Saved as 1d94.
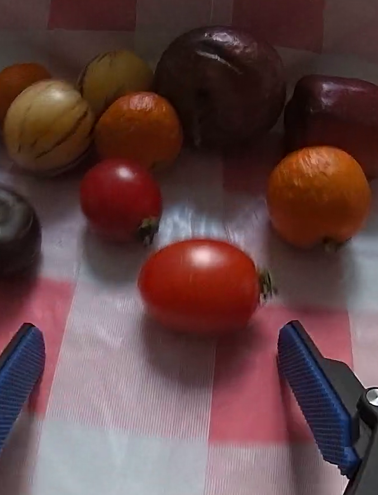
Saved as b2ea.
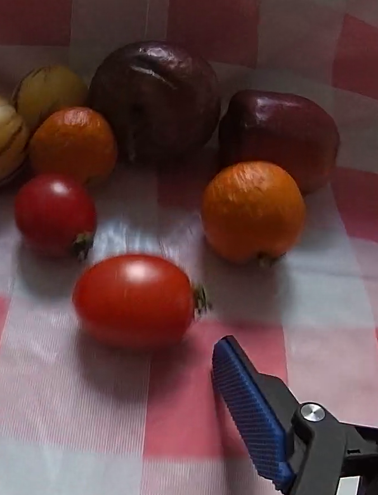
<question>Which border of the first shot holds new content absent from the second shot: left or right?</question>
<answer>left</answer>
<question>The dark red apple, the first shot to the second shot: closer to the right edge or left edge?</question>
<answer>left edge</answer>
